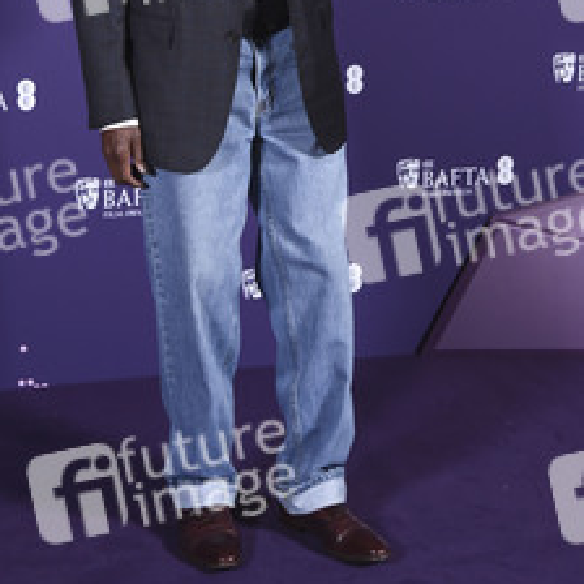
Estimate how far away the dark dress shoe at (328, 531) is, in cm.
322.0
